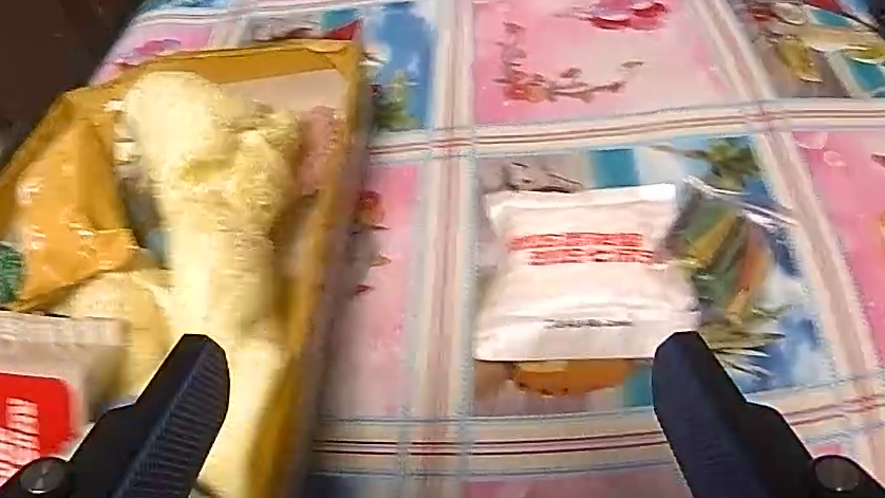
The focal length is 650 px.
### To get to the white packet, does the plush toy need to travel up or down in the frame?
Down

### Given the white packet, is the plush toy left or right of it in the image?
Left

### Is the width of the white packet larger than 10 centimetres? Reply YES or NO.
NO

